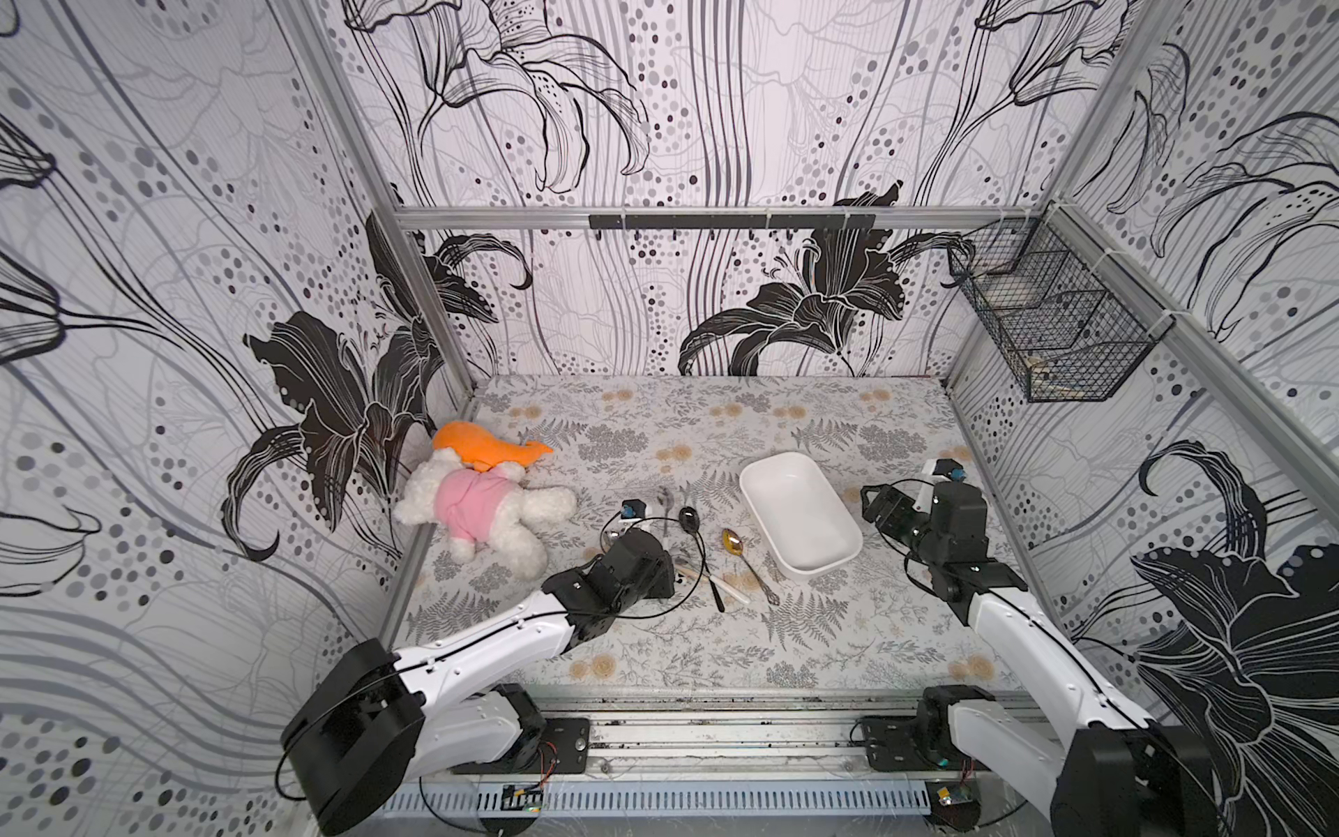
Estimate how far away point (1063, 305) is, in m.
0.92
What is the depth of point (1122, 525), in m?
0.79
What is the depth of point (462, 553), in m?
0.92
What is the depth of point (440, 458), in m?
0.99
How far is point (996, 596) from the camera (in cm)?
56.8
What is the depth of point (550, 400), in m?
1.20
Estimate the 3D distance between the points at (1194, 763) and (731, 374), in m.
0.99
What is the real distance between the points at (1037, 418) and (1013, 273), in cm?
29.0
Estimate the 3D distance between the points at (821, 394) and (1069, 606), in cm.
61.7
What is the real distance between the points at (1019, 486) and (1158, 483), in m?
0.31
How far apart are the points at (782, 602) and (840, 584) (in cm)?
11.2
